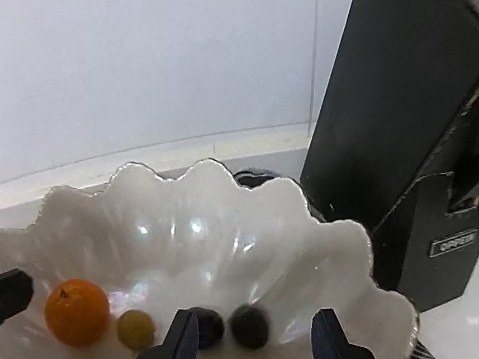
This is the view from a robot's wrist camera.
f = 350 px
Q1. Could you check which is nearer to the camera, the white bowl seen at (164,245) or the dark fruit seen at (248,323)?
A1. the dark fruit

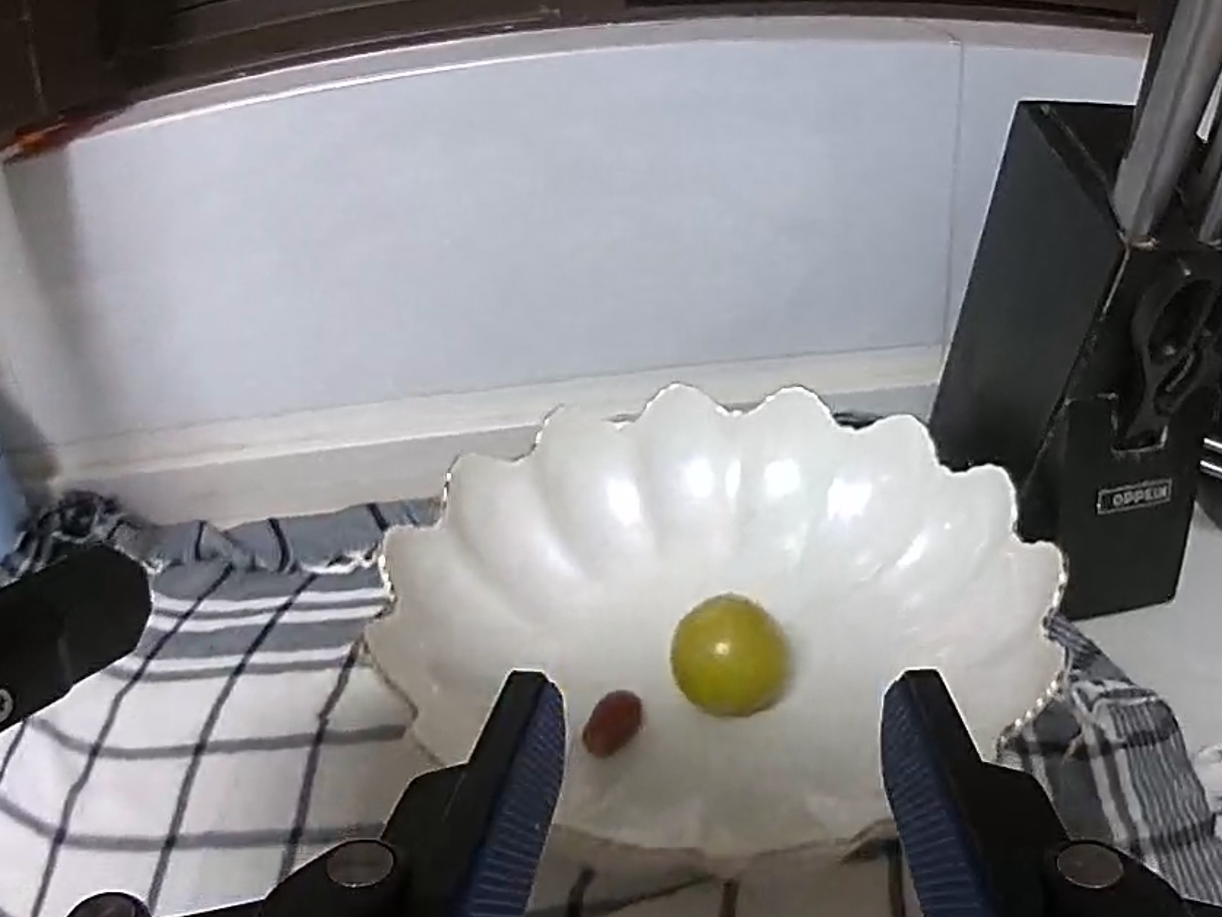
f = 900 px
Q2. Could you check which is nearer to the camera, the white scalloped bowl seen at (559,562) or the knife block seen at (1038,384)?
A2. the knife block

